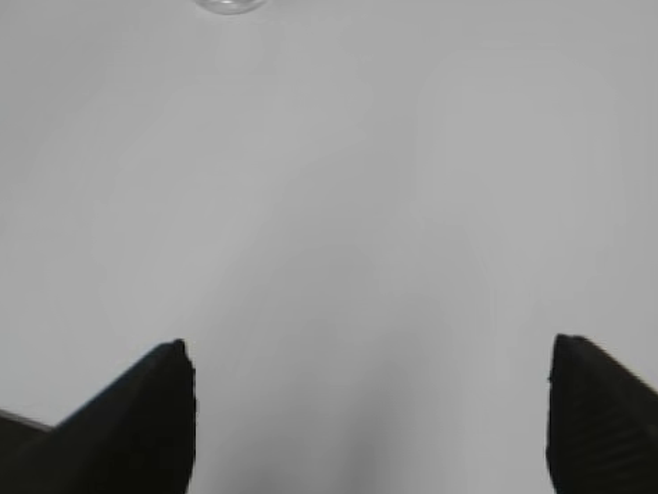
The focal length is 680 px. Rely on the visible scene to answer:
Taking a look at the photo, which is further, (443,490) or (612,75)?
(612,75)

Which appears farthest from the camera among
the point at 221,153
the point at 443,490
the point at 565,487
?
the point at 221,153

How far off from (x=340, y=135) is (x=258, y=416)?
18.7cm

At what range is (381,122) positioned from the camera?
17.44 inches

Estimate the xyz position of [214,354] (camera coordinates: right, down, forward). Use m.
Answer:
(-0.059, 0.056, 0.357)

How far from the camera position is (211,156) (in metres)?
0.424

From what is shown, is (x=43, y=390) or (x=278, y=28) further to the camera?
(x=278, y=28)

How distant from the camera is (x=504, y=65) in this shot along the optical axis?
0.475m

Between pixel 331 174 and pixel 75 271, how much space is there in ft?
0.507

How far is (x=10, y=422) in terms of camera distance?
0.335 meters

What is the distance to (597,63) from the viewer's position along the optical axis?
1.570ft

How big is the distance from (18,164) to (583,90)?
1.202ft

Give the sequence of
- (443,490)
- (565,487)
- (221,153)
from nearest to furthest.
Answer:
(565,487) → (443,490) → (221,153)

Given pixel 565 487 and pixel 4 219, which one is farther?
pixel 4 219

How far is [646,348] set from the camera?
14.31 inches

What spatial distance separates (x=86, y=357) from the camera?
35.5 centimetres

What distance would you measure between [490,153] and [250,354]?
0.657 ft

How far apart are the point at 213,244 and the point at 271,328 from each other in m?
0.062

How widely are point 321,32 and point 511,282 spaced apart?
0.229 m

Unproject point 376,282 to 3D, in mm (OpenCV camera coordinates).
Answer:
(27, 20, 381)

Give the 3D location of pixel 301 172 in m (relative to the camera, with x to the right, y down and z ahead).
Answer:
(-0.017, -0.046, 0.420)

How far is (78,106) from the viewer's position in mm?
442

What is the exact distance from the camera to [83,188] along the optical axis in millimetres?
409
